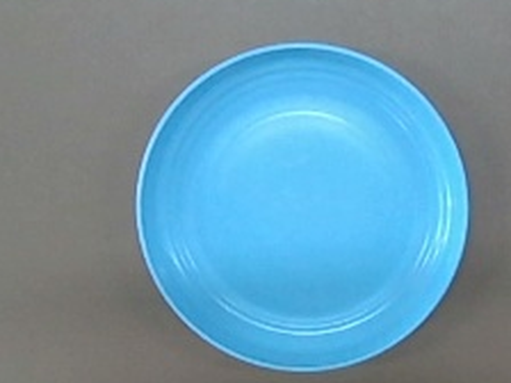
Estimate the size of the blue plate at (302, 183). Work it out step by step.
Actual span ~ 19.6 cm
Opposite edges: (138, 207), (466, 207)
Span in the image = 466 - 138 = 328 px
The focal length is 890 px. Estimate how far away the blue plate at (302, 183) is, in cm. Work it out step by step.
Distance = focal length * actual span / span in the image = 890 * 19.6 / 328 = 53.2 cm
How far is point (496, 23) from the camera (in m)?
0.52
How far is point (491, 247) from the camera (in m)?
0.55
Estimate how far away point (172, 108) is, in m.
0.52
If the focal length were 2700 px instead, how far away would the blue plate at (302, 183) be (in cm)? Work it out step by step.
Distance = focal length * actual span / span in the image = 2700 * 19.6 / 328 = 161.3 cm
